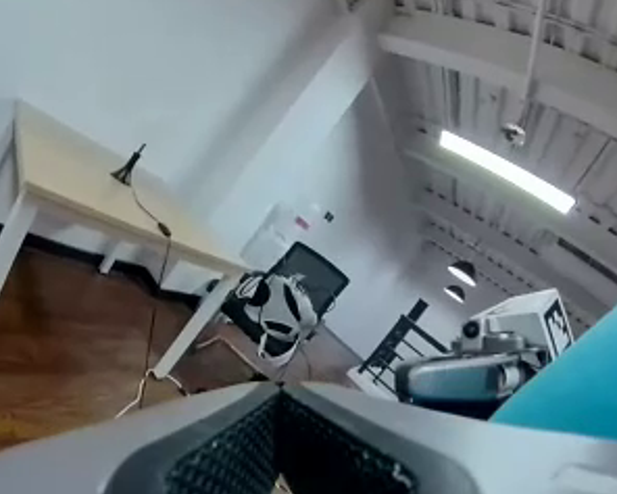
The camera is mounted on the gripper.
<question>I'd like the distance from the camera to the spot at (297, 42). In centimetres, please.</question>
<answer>I'd estimate 238.6 centimetres.</answer>
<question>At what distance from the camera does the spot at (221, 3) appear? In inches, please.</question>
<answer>Looks like 68.9 inches.</answer>
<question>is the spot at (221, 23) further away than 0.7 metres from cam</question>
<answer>Yes.</answer>
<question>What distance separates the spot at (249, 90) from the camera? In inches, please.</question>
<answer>The camera is 90.1 inches from the spot at (249, 90).</answer>
